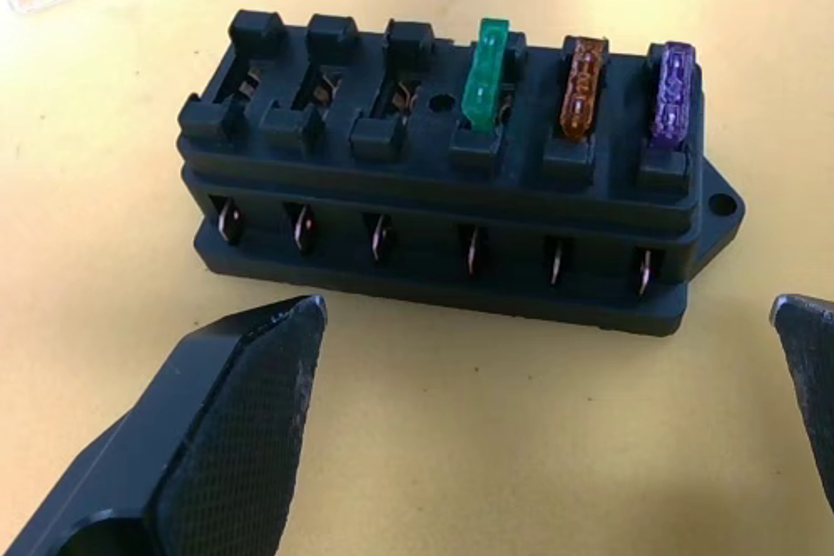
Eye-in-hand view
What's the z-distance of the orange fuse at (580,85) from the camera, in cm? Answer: Roughly 10.7 cm.
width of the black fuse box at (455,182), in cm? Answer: Roughly 4.6 cm.
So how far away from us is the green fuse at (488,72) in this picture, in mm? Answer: Roughly 108 mm.
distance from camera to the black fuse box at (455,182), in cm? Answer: Roughly 10.6 cm.
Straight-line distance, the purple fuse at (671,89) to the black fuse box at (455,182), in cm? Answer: Roughly 3.7 cm.
